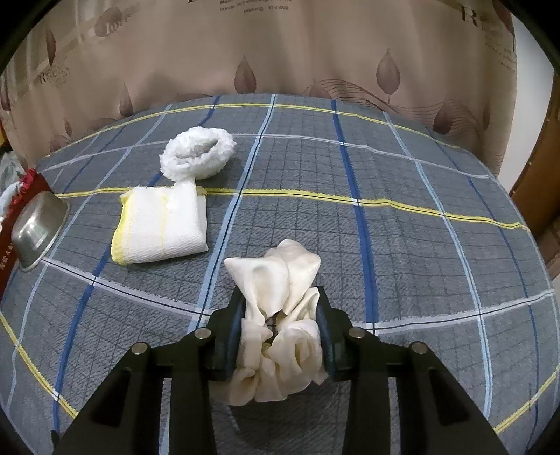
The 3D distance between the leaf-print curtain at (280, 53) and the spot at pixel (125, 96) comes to 35.2cm.
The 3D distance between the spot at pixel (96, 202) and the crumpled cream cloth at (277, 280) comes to 24.0cm.
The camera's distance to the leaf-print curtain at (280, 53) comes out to 26.9cm.
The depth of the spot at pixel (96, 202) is 18.5cm.
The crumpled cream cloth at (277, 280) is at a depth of 9.7cm.
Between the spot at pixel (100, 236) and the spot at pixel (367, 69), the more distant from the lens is the spot at pixel (367, 69).
